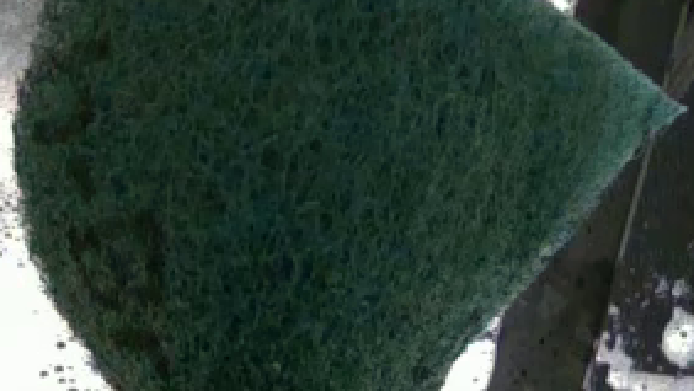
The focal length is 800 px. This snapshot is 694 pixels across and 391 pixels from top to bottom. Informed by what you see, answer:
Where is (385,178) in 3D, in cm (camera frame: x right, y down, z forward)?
(0.3, -0.2, 7.6)

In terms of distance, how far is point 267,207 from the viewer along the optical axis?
7.3cm

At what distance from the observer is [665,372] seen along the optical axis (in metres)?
0.197

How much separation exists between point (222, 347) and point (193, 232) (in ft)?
0.036

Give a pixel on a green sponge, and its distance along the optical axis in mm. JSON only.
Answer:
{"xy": [303, 146], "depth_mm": 73}

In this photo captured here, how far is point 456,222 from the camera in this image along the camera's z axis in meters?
0.079

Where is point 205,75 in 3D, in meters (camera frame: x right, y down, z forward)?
(-0.013, -0.011, 0.072)

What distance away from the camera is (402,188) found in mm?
76

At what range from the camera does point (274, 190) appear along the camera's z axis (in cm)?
7.3

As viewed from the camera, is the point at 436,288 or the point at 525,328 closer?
the point at 436,288

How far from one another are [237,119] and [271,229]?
1.1 cm

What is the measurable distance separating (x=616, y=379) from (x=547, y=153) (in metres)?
0.130

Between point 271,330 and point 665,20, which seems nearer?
point 271,330

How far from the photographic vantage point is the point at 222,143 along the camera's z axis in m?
0.073

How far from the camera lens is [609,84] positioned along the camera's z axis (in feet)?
0.270

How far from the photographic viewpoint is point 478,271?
0.263 feet

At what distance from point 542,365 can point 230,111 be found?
0.133m
